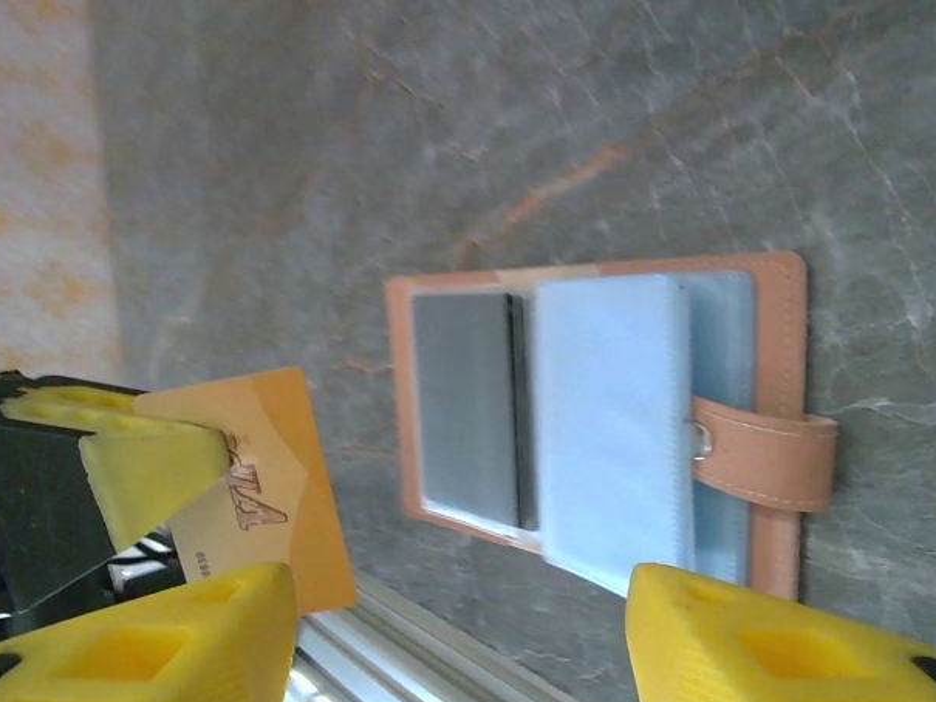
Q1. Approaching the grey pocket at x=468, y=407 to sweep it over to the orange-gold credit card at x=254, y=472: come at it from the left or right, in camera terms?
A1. right

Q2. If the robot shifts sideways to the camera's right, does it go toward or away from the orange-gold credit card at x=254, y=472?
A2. away from

